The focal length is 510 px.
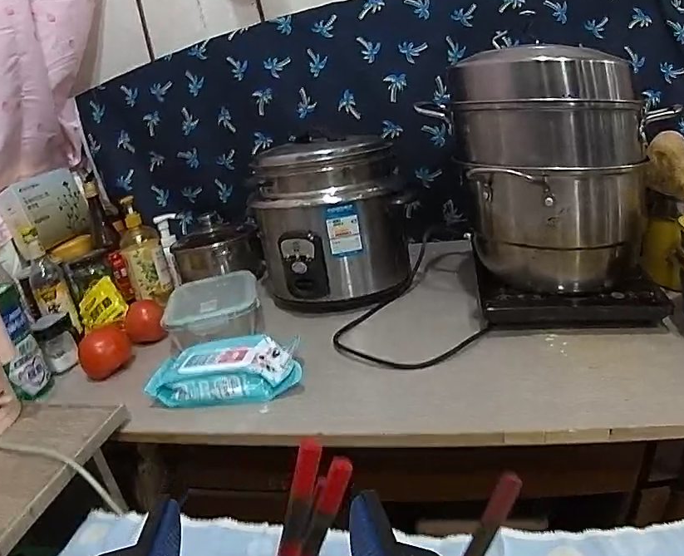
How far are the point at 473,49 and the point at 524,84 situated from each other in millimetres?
366

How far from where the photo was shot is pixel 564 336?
0.648 metres

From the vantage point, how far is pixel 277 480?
2.272 feet

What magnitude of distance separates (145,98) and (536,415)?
39.23 inches

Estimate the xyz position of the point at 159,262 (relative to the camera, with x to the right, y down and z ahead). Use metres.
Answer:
(-0.358, -0.039, 0.985)

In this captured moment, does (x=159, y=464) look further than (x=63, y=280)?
No

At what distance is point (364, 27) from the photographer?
91.3 centimetres

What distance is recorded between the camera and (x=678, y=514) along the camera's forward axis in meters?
0.591

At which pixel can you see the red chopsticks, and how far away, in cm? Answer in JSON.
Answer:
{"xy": [299, 555], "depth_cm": 17.1}

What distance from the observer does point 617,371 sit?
0.551 m

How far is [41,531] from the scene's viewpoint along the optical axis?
0.443 m

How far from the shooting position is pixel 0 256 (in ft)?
2.787

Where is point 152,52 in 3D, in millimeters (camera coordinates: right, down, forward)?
(-426, -565, 1107)

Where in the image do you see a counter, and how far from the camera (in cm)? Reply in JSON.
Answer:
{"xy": [510, 396], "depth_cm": 54.0}

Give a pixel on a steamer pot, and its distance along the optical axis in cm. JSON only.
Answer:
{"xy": [551, 173], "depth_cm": 60.0}

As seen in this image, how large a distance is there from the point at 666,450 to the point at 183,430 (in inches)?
25.38

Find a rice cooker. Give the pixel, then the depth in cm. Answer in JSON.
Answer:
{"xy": [332, 231], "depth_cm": 77.1}

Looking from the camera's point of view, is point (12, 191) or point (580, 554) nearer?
point (580, 554)

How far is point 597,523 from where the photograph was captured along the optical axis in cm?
65.7

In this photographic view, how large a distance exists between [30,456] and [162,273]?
536 millimetres

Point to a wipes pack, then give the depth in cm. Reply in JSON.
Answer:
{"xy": [227, 371], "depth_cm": 60.4}

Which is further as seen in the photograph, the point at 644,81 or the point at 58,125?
the point at 58,125
